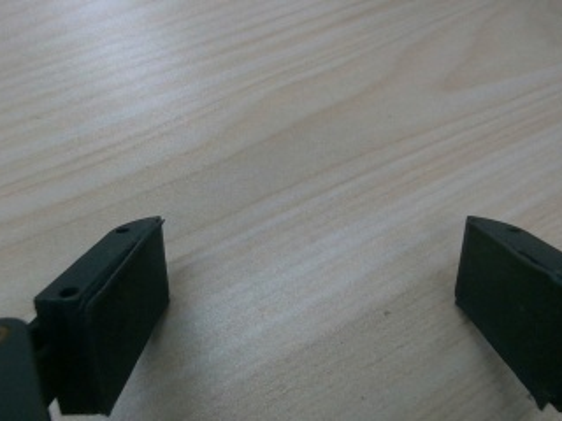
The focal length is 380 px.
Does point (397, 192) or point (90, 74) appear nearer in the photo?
point (397, 192)

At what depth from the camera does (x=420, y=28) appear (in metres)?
0.16

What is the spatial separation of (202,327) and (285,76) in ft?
0.32

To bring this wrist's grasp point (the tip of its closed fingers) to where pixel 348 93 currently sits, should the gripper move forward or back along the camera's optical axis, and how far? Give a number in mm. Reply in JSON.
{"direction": "forward", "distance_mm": 28}

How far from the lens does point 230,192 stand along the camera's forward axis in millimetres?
121

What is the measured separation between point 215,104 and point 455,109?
0.289 ft

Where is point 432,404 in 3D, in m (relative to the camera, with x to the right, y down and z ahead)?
(0.037, 0.047, 0.092)

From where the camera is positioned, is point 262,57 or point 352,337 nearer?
point 352,337

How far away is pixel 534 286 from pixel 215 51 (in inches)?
5.33

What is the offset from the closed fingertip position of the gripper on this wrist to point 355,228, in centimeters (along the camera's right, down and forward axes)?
(1.2, -0.2, 0.1)

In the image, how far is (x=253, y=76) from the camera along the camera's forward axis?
0.15 meters

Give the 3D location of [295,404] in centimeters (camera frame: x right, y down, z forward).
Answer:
(0.4, 4.7, 9.2)

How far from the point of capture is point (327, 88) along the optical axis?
0.14m

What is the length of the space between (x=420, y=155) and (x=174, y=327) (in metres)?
0.09

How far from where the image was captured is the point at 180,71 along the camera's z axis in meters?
0.15

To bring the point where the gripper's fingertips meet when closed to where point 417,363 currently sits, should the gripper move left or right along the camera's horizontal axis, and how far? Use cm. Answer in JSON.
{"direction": "right", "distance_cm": 2.4}

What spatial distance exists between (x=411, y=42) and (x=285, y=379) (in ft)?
0.45

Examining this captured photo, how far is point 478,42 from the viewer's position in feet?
0.52

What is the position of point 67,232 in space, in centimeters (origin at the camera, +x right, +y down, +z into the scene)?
(-6.3, 0.7, 11.3)

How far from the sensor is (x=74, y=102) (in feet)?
0.45

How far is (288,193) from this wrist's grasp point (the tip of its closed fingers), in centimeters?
1.7

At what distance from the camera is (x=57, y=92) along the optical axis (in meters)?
0.14

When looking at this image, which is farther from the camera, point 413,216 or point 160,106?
point 160,106

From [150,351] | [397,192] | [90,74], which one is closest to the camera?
[150,351]

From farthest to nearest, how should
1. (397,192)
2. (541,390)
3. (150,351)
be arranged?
(397,192) → (150,351) → (541,390)

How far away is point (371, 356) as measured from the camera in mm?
97

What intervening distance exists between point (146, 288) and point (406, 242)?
7.4 cm
